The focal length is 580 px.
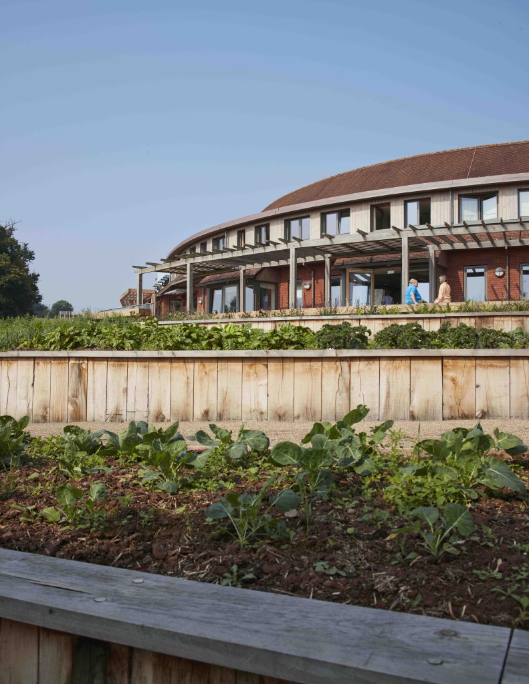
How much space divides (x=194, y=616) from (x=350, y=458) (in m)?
1.74

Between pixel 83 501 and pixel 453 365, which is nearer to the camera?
pixel 83 501

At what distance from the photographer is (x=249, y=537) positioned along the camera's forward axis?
2326 mm

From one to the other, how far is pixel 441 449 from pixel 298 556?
1109mm

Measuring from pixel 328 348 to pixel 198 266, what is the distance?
63.9 ft

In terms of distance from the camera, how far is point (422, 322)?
40.3 feet

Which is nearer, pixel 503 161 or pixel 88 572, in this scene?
pixel 88 572

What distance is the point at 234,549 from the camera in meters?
2.23

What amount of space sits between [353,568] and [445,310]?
37.6 ft

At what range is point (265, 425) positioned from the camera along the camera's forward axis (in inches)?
237

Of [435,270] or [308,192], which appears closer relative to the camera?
[435,270]

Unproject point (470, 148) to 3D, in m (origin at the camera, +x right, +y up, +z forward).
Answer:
(9.49, 8.92, 26.56)

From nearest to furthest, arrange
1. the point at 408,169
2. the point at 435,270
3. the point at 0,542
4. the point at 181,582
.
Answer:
1. the point at 181,582
2. the point at 0,542
3. the point at 435,270
4. the point at 408,169

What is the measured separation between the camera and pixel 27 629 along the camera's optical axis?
1736mm

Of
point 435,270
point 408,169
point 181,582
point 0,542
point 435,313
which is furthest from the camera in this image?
point 408,169

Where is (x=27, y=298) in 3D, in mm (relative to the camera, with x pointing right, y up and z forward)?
(-18428, 3358, 44875)

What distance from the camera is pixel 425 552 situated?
2.15m

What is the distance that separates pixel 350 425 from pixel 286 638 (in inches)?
83.7

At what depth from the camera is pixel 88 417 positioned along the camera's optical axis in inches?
281

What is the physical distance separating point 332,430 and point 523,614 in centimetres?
175

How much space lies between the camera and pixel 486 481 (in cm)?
262

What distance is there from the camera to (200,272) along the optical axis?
28.6 meters

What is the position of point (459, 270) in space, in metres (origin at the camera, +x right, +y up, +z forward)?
(7.80, 2.85, 23.09)
